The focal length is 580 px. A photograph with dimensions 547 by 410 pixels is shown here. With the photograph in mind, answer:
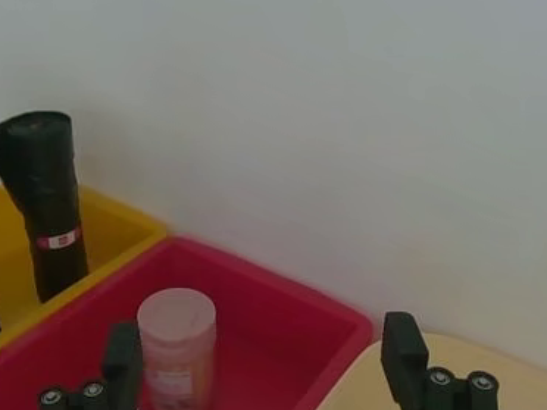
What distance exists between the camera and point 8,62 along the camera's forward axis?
50.2 cm

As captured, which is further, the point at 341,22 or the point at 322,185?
the point at 322,185

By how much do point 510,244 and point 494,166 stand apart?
4.7cm

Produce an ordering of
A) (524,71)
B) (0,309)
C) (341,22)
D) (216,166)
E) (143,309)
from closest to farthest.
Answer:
(524,71), (341,22), (143,309), (216,166), (0,309)

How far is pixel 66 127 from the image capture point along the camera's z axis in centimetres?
40.0

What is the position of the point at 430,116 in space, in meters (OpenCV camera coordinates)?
(0.086, -0.049, 0.325)

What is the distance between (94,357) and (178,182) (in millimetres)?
145

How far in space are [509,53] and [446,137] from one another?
0.06 m

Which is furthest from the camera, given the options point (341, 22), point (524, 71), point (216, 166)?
point (216, 166)

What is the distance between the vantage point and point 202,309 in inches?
14.23

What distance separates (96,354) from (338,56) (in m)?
0.26

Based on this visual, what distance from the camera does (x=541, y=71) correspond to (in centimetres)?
28.5

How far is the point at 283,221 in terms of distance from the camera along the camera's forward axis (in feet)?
1.35

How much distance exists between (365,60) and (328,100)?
0.04 m

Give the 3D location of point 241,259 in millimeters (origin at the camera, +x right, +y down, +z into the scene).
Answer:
(-24, 41, 436)

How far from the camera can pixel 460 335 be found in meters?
0.37

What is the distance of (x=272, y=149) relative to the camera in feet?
1.28

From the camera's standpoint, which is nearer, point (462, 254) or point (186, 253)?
point (462, 254)

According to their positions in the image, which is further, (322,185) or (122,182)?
(122,182)

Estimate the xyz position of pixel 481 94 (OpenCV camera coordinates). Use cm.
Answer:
(10.7, -5.7, 30.5)

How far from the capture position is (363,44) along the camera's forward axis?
0.33m

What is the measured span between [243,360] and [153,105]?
20.3cm

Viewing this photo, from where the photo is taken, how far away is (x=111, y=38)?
0.43 metres
